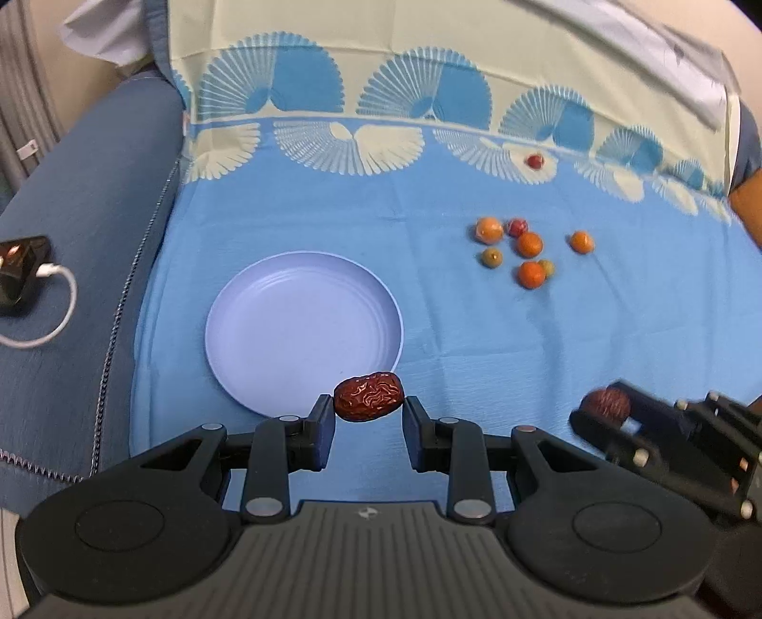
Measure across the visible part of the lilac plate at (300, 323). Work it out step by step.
Physical size ≈ 19.9 cm
Edges: (213, 373), (385, 285)
Size in the image = √((385 − 213)² + (373 − 285)²) = 193 px
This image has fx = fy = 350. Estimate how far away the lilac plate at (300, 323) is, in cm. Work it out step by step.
Depth = focal length × physical size ÷ size in the image = 350 × 19.9 ÷ 193 = 36.1 cm
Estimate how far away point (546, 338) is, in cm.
39.2
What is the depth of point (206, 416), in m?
0.301
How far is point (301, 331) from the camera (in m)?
0.363
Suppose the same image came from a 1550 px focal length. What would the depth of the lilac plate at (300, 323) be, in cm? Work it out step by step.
Depth = focal length × physical size ÷ size in the image = 1550 × 19.9 ÷ 193 = 159.8 cm
